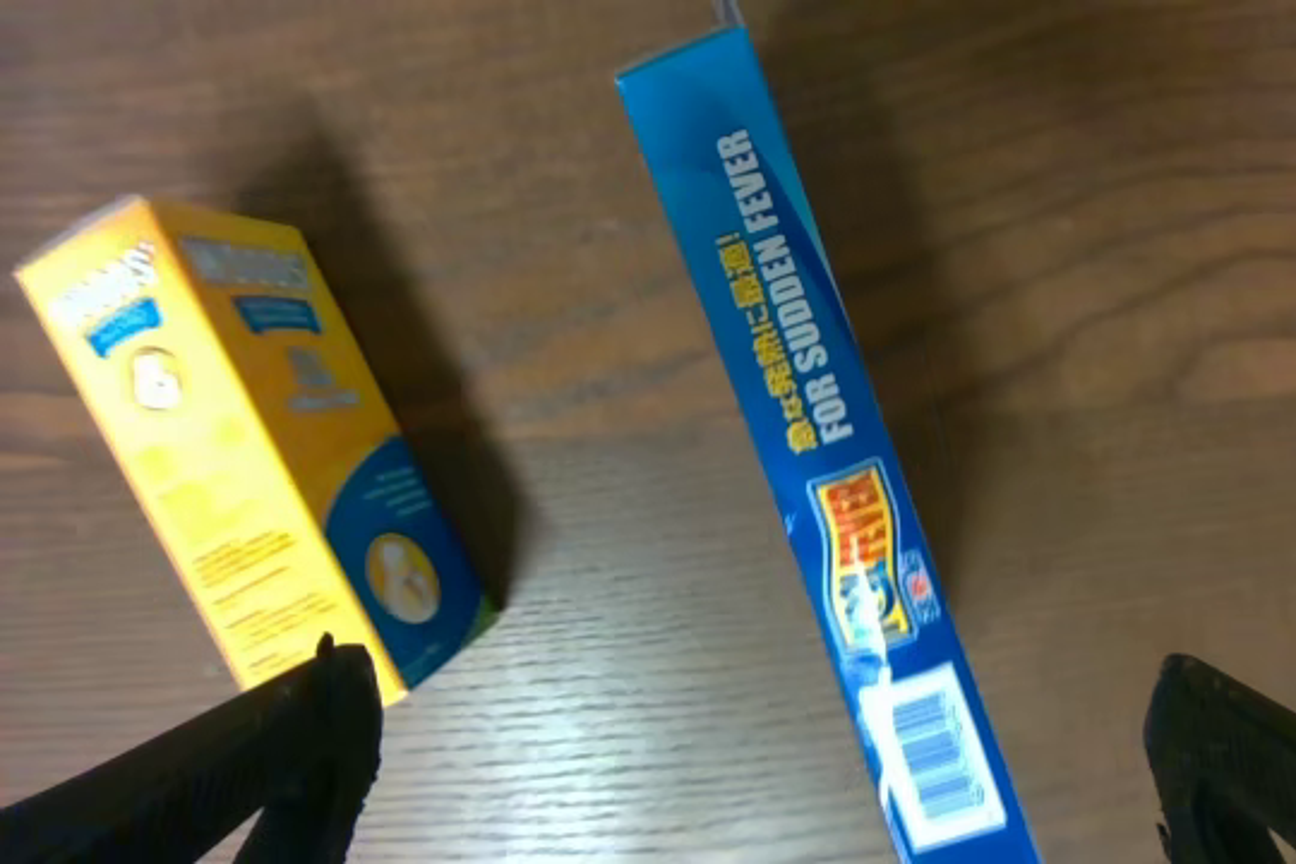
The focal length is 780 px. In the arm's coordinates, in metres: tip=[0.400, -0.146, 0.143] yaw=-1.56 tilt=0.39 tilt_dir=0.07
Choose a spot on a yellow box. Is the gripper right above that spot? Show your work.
Yellow box: pixel (178, 296)
Spot straight below the gripper: (775, 519)
Error right in the image ~ -0.145 m
Error up in the image ~ 0.063 m
Image right, in the arm's axes = (cos(yaw), sin(yaw)) = (cos(-1.56), sin(-1.56)) = (0.011, -1.000)
Image up, in the arm's axes = (-sin(yaw), cos(yaw)) = (1.000, 0.011)
Move = error right * image right + error up * image up = -0.145 * (0.011, -1.000) + 0.063 * (1.000, 0.011) = (0.061, 0.146) m
New position = tip + move = (0.400, -0.146) + (0.061, 0.146) = (0.461, 0.000) m
Distance to move = sqrt(0.061**2 + 0.146**2) = 0.158 m
Lined up (within 0.02 m)? 0.158 >= 0.02, so no
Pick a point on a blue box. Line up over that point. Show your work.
Blue box: pixel (697, 92)
Spot straight below the gripper: (775, 519)
Error right in the image ~ -0.012 m
Error up in the image ~ 0.092 m
Image right, in the arm's axes = (cos(yaw), sin(yaw)) = (cos(-1.56), sin(-1.56)) = (0.011, -1.000)
Image up, in the arm's axes = (-sin(yaw), cos(yaw)) = (1.000, 0.011)
Move = error right * image right + error up * image up = -0.012 * (0.011, -1.000) + 0.092 * (1.000, 0.011) = (0.092, 0.013) m
New position = tip + move = (0.400, -0.146) + (0.092, 0.013) = (0.492, -0.133) m
Distance to move = sqrt(0.092**2 + 0.013**2) = 0.093 m
Lined up to begin with (within 0.02 m)? 0.093 >= 0.02, so no
